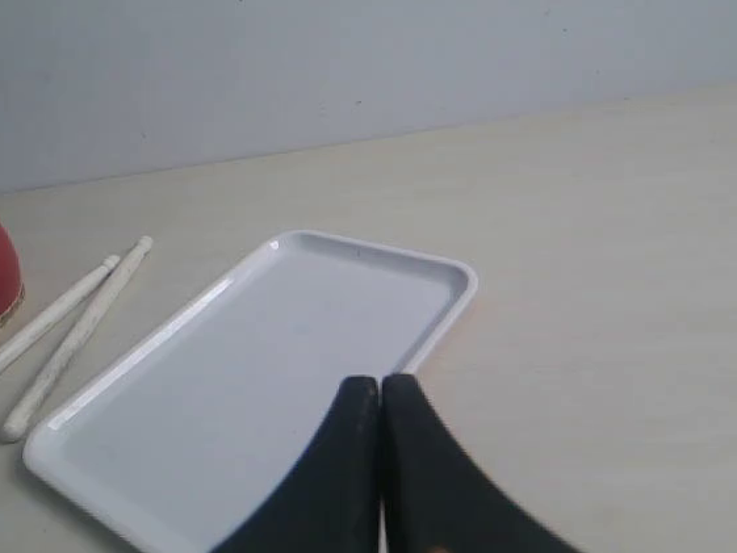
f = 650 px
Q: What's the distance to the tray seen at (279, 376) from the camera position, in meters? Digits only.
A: 0.409
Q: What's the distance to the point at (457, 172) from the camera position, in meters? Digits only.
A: 0.584
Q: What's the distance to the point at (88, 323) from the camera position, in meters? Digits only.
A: 0.497
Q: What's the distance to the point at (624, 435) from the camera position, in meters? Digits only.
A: 0.324
